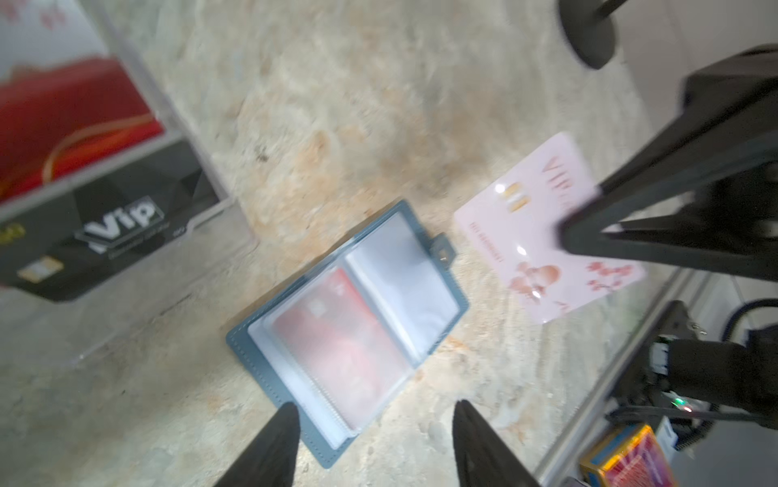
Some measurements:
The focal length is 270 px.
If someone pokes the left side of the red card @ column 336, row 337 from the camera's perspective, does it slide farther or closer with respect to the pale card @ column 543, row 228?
closer
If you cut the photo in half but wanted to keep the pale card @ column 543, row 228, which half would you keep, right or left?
right
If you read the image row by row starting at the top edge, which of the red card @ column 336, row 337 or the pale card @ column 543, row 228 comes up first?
the pale card
